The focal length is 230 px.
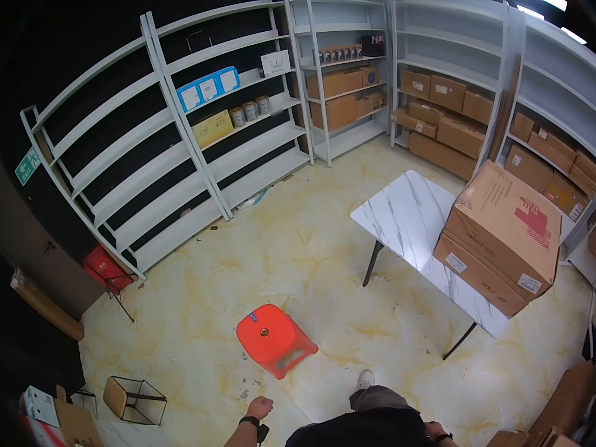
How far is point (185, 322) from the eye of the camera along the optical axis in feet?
5.55

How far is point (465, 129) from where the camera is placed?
5.961 ft

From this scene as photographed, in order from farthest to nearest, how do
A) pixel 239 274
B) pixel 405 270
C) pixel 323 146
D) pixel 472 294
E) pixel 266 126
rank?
pixel 323 146
pixel 266 126
pixel 239 274
pixel 405 270
pixel 472 294

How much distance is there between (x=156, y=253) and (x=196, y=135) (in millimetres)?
1319

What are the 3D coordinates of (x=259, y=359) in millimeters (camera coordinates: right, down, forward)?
(-220, 742, 1081)

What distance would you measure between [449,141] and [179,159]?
2.78 m

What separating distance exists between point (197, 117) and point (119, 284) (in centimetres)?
189.0

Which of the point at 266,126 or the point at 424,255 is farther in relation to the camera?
the point at 266,126

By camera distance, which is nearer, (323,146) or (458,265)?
(458,265)

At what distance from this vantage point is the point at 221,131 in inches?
71.67

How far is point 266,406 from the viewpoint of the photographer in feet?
1.92

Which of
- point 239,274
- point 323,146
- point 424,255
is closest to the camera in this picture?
point 424,255

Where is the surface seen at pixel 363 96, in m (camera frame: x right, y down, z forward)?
(0.837, -1.673, 2.584)

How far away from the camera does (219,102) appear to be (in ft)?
5.43

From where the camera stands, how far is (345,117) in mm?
2436

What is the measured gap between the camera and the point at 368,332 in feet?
4.73

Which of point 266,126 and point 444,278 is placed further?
point 266,126

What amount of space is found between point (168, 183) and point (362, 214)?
69.39 inches

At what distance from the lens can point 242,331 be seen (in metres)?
1.14

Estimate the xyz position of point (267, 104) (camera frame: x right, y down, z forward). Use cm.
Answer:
(-31.8, -117.5, 204.5)

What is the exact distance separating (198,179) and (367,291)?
1827mm

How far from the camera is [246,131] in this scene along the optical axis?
2089 millimetres

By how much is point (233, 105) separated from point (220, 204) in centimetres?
98.4
